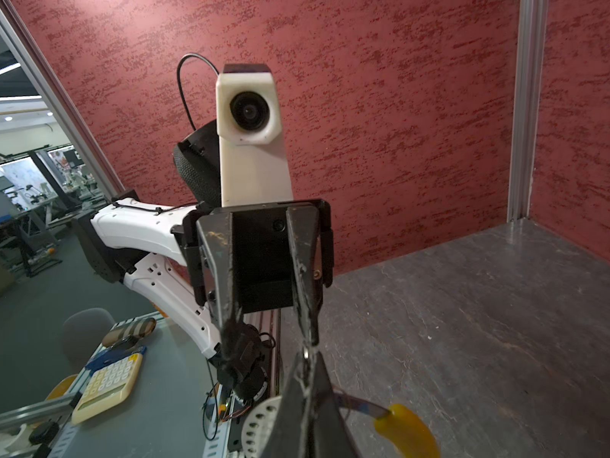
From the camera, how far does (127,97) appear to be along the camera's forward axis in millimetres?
567

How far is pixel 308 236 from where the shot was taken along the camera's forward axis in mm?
140

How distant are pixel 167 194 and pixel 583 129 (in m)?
0.94

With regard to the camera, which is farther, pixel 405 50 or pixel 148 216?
pixel 405 50

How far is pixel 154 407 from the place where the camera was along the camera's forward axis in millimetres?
567

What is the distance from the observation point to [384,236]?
764 millimetres

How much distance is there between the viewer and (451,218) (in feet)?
2.47

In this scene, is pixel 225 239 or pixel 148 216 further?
pixel 148 216

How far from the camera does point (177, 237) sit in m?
0.31

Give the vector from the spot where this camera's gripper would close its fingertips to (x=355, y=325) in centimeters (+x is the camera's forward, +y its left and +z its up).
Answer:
(49.1, -11.5, -15.5)

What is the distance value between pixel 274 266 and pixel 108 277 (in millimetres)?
377

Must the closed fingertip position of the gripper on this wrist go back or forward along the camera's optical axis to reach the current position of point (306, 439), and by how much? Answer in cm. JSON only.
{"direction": "back", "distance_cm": 3.3}

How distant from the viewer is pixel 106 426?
1.841ft

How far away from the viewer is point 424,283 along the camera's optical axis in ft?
2.05

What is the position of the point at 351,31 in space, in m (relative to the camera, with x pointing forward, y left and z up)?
(0.537, -0.098, 0.394)

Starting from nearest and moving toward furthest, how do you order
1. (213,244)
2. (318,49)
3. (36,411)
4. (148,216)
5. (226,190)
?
1. (213,244)
2. (226,190)
3. (148,216)
4. (318,49)
5. (36,411)

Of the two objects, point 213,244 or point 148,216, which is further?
point 148,216

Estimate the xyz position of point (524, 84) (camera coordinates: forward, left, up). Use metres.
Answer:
(0.587, -0.508, 0.314)

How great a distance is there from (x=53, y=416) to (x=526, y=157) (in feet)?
4.30

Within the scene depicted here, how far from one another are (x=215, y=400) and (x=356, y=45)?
0.75m

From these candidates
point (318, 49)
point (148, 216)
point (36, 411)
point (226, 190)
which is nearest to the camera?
point (226, 190)

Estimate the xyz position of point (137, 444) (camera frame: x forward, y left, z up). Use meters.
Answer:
(0.510, 0.329, -0.393)

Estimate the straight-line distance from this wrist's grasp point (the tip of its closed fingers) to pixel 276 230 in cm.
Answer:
9.2

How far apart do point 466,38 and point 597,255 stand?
1.700 ft

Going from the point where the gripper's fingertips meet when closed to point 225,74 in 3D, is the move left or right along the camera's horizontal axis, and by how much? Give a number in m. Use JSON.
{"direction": "left", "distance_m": 0.041}

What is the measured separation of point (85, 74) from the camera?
0.54 m

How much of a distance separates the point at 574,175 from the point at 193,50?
2.847 feet
